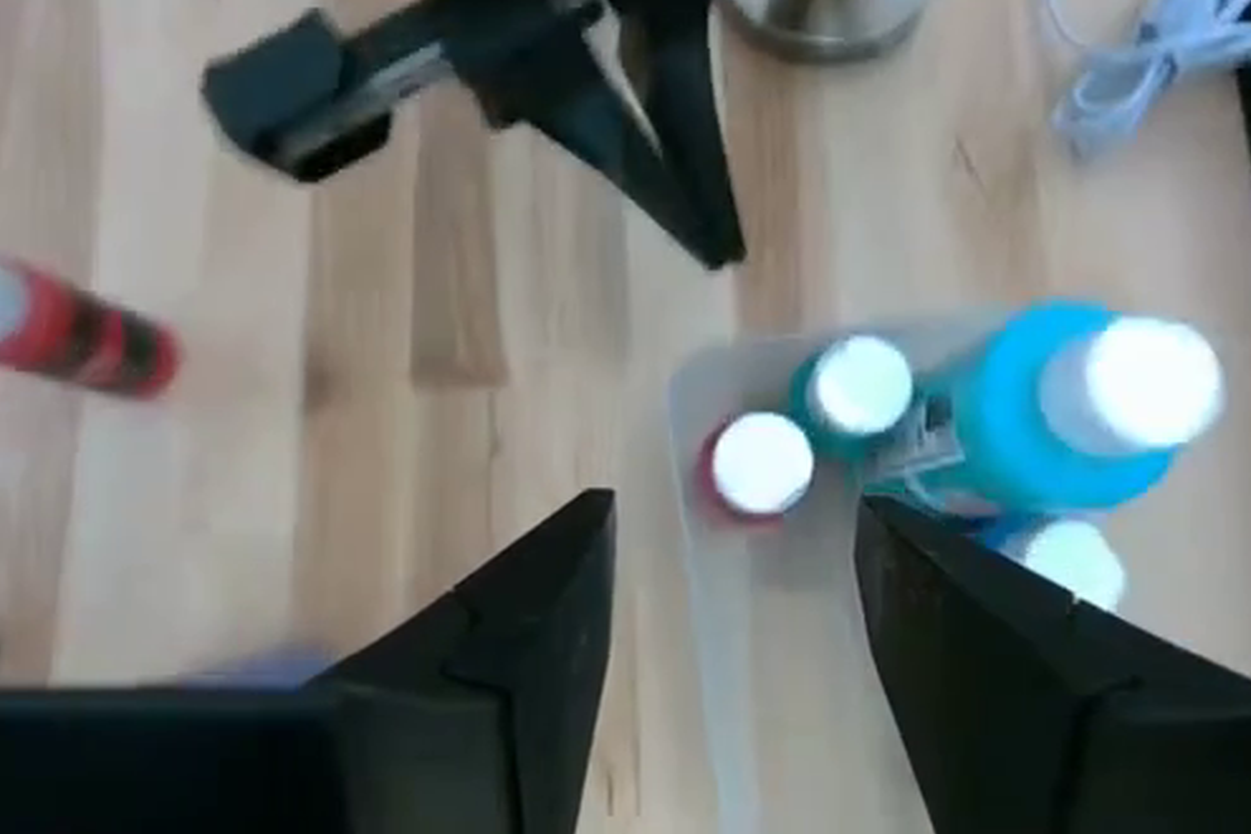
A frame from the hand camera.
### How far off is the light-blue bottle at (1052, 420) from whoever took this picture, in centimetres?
18.1 centimetres.

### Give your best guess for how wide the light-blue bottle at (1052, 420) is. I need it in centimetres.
Around 4.8 centimetres across.

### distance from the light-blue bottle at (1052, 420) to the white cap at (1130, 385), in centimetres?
Best guess: 2.2 centimetres.

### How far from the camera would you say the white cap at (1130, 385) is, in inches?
Approximately 6.4 inches.

